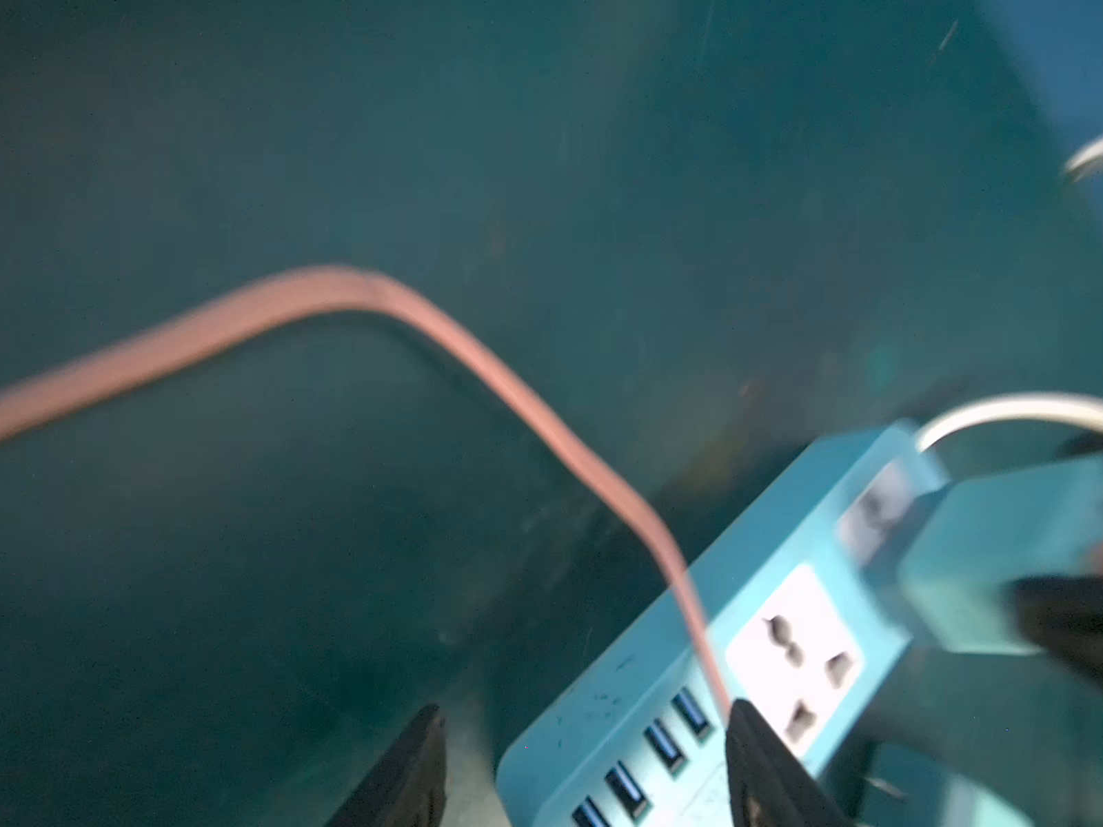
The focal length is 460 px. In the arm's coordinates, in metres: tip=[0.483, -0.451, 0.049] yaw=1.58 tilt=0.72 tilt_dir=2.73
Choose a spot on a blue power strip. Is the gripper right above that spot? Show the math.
Blue power strip: at (619, 756)
Spot straight below the gripper: (545, 670)
Offset right in the image ~ 0.011 m
Offset up in the image ~ -0.012 m
Image right, in the arm's axes = (cos(yaw), sin(yaw)) = (cos(1.58), sin(1.58)) = (-0.009, 1.000)
Image up, in the arm's axes = (-sin(yaw), cos(yaw)) = (-1.000, -0.009)
Move = offset right * image right + offset up * image up = 0.011 * (-0.009, 1.000) + (-0.012) * (-1.000, -0.009) = (0.012, 0.011) m
New position = tip + move = (0.483, -0.451) + (0.012, 0.011) = (0.495, -0.440) m
Length of the move = sqrt(0.012**2 + 0.011**2) = 0.016 m
Lined up (within 0.02 m)? 0.016 < 0.02, so yes
